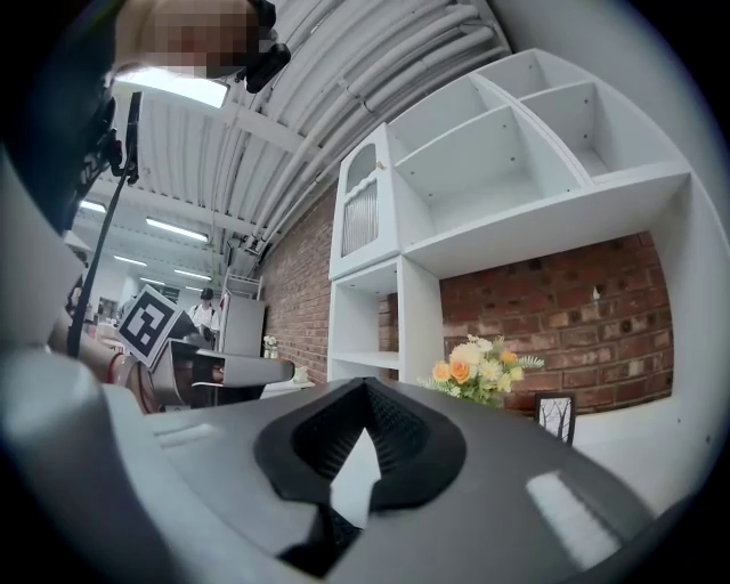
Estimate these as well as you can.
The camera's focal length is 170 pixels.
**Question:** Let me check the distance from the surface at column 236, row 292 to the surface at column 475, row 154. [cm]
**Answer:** around 309.9 cm

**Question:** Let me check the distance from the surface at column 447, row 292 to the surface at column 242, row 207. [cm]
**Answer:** around 296.8 cm

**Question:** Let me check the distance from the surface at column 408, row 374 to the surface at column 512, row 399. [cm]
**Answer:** around 37.0 cm

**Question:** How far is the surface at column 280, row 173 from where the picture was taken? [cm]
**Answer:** around 169.6 cm

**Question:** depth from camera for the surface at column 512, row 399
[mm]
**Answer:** around 364 mm

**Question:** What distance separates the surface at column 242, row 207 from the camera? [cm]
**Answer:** around 213.8 cm

